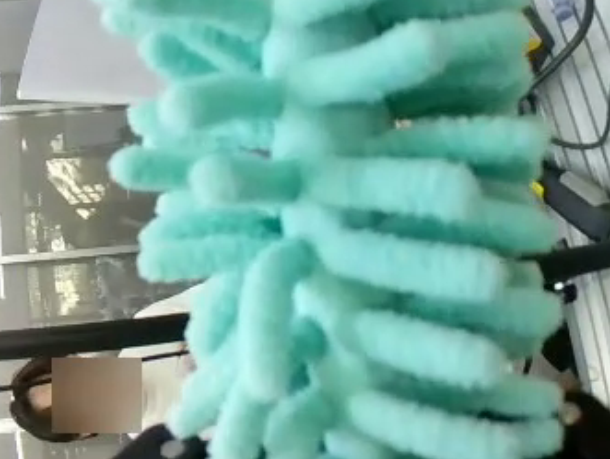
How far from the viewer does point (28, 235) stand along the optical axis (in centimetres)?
245.1

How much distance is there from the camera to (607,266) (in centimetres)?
49.1

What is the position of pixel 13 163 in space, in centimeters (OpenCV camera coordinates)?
(-117.4, -24.6, 248.2)

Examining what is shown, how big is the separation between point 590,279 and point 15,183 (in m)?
2.33

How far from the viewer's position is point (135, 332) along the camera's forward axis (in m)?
0.39

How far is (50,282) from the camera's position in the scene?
2430 millimetres

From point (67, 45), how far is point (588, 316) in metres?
0.66

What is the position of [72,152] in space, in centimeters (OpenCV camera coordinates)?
(-94.5, -30.0, 256.4)

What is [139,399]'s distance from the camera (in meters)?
1.41

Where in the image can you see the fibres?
(341, 164)

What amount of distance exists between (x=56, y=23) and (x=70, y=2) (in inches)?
4.73

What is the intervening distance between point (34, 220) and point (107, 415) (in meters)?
1.33

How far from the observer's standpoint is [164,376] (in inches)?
55.25

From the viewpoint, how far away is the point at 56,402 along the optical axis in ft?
4.41

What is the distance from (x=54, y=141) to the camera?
8.355ft
